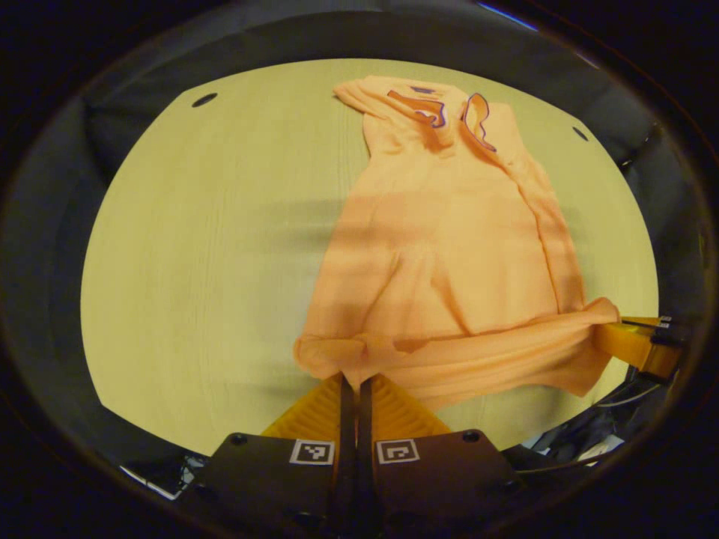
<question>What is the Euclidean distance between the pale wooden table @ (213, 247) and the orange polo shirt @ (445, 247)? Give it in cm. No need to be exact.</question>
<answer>approximately 25 cm</answer>
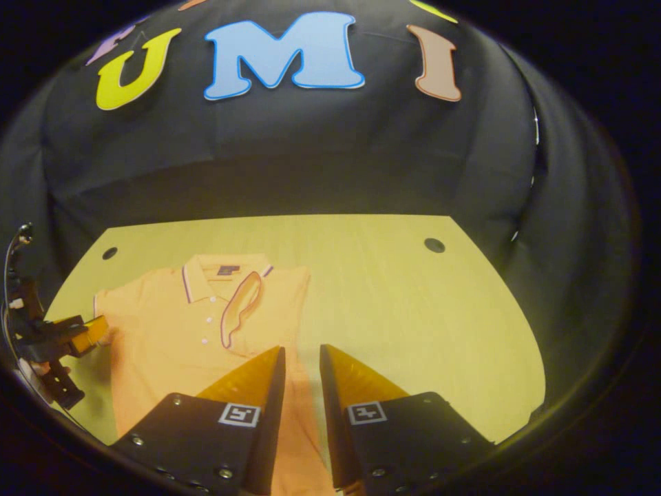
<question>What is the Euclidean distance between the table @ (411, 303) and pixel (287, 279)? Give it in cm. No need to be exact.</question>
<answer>approximately 23 cm</answer>
